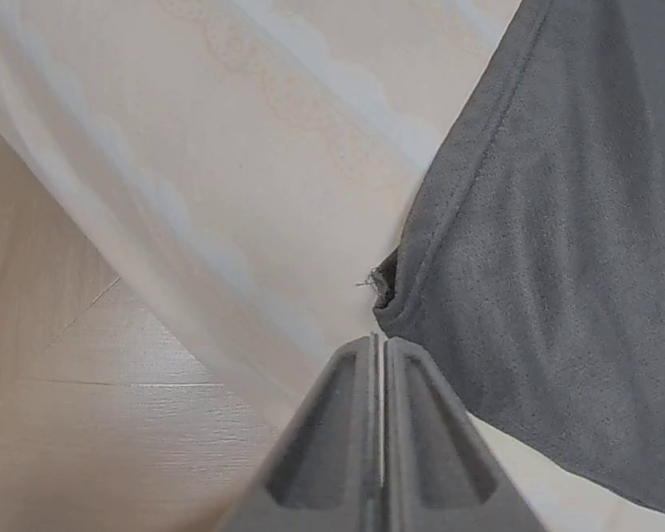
How far away does pixel (45, 372) sit from the point where this was shot?
Roughly 46.8 cm
What's the camera's distance to pixel (446, 53)?
Roughly 14.6 cm
Estimate the camera's range to pixel (59, 151).
Roughly 18.3 cm
